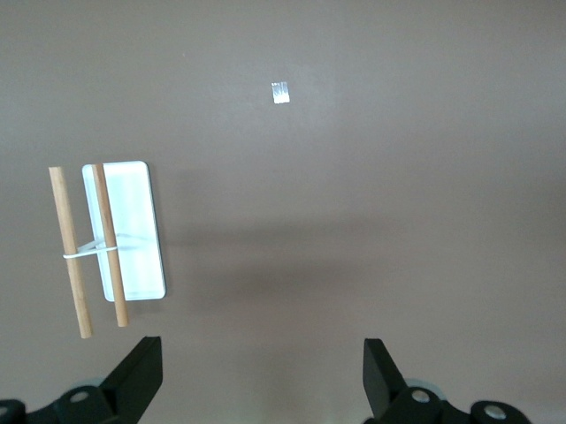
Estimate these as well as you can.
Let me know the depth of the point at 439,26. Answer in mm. It's about 523 mm away.
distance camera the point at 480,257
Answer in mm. Around 593 mm.
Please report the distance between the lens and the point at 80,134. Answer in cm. The camera is 55.2 cm from the point at 80,134.
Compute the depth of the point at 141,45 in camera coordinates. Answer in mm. That's 527 mm.
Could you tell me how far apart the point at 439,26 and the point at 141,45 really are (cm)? Somewhere around 46.0 cm.
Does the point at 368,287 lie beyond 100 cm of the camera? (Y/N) N
